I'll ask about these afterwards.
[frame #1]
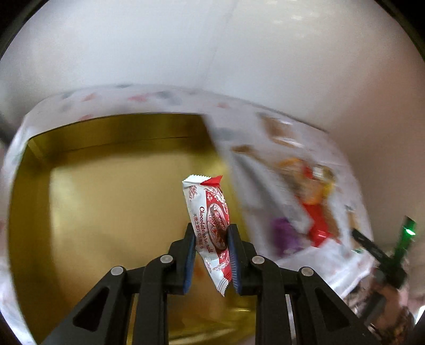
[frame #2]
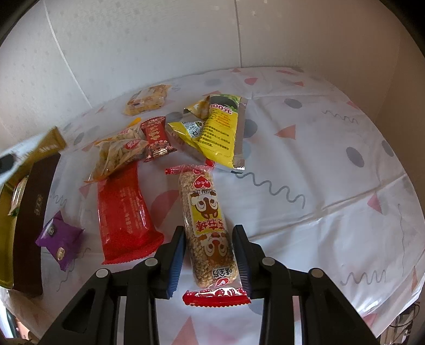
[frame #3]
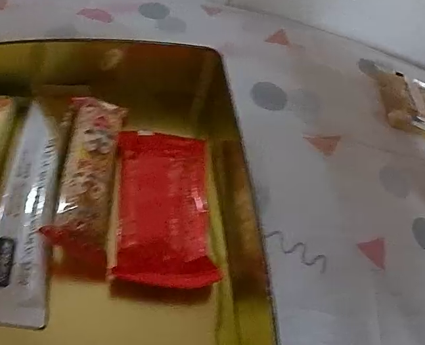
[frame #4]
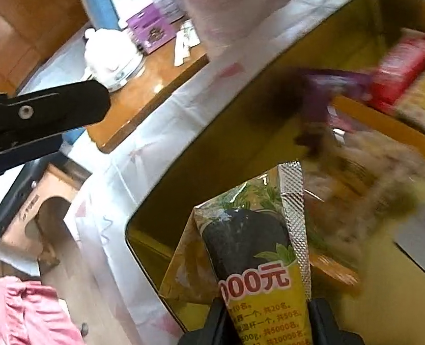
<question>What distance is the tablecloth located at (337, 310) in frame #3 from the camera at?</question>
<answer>about 237 mm</answer>
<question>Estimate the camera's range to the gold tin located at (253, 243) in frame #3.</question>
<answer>about 203 mm</answer>
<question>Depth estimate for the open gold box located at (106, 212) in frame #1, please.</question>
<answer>about 162 mm</answer>
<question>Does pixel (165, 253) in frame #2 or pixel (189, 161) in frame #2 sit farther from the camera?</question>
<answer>pixel (189, 161) in frame #2</answer>
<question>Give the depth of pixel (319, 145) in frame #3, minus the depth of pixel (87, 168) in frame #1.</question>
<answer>142 mm</answer>
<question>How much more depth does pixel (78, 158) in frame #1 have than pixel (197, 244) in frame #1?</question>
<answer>about 67 mm</answer>
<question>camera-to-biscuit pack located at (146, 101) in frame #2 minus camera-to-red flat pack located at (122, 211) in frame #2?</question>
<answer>about 100 mm</answer>
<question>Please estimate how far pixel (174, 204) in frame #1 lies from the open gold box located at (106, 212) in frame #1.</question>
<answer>about 85 mm</answer>
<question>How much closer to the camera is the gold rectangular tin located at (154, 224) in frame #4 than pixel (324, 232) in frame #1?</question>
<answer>37 mm</answer>
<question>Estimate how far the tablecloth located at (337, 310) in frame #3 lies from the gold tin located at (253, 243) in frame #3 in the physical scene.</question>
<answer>about 85 mm</answer>
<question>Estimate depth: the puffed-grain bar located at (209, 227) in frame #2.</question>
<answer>about 105 mm</answer>
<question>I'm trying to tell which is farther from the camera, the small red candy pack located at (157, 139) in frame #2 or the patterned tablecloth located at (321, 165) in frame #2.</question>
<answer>the small red candy pack</answer>
